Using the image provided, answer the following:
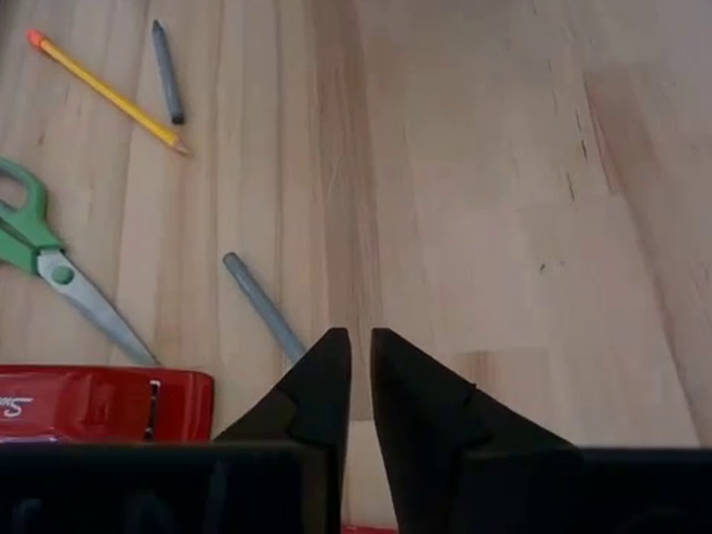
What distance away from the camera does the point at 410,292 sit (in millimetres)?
226

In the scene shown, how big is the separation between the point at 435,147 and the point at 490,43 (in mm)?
72

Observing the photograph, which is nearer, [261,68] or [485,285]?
[485,285]

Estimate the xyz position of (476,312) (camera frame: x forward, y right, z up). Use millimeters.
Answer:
(218, 53, -20)

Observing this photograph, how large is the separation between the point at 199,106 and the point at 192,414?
18.2 centimetres

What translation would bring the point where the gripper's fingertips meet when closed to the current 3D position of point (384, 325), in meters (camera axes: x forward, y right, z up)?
(0.112, 0.010, -0.007)

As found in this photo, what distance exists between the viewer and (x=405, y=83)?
0.880ft

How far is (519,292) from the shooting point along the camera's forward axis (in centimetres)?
21.9

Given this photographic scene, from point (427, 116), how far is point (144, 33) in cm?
20.5

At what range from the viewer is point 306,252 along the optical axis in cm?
24.0

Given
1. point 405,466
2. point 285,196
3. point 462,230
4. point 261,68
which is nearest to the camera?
point 405,466

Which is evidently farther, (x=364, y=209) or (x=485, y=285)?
(x=364, y=209)

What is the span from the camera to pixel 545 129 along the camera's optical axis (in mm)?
246

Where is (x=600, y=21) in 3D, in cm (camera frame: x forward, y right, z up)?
(26.4, 13.0, 13.1)

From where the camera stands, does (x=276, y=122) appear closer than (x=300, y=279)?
No

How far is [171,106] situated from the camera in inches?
11.07

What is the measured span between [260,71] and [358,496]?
9.37 inches

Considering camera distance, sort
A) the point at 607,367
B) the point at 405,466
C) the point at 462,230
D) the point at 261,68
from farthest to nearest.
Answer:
the point at 261,68
the point at 462,230
the point at 607,367
the point at 405,466

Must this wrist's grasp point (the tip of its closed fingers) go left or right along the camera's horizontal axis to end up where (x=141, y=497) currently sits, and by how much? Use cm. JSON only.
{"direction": "left", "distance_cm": 1.8}

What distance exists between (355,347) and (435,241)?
6.4cm

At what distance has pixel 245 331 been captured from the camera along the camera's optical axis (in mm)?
230

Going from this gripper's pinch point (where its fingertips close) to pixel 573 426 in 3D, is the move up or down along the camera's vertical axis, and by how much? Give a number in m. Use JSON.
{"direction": "down", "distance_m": 0.044}

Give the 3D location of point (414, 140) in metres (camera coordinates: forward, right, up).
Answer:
(0.255, 0.030, 0.066)

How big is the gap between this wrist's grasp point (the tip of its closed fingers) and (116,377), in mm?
121

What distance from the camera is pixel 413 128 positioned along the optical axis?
25.7cm

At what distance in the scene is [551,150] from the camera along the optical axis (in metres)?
0.24

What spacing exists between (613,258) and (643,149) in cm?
5.9
